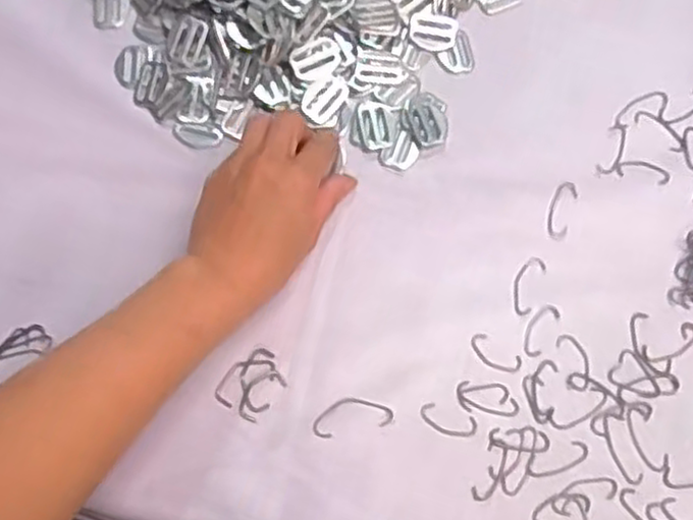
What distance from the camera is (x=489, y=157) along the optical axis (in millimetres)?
483

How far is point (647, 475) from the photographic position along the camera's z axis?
0.42 metres

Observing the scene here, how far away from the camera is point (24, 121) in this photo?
0.49m

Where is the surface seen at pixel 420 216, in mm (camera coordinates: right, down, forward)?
(47, -28, 472)

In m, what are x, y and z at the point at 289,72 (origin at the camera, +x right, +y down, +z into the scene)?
(-0.038, -0.125, 0.492)

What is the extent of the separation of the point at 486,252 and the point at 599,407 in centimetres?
11.2

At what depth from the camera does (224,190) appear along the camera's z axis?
1.353 ft

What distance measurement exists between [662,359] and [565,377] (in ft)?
0.20

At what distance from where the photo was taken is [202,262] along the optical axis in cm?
39.4

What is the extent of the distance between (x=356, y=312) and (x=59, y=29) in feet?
0.95

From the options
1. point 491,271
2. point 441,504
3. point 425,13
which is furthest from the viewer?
point 425,13

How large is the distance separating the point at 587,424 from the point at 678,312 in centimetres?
9.1

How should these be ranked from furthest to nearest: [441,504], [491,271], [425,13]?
1. [425,13]
2. [491,271]
3. [441,504]

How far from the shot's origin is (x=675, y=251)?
464mm

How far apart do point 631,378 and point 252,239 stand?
9.27 inches

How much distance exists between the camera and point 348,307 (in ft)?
1.48

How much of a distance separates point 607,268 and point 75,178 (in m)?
0.34

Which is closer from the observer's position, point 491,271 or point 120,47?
point 491,271

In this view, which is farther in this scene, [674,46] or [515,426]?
[674,46]

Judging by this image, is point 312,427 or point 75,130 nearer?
point 312,427

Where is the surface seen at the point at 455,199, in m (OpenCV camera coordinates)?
(0.069, -0.038, 0.475)

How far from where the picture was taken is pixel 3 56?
0.51m

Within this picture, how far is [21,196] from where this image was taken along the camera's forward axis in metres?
0.48
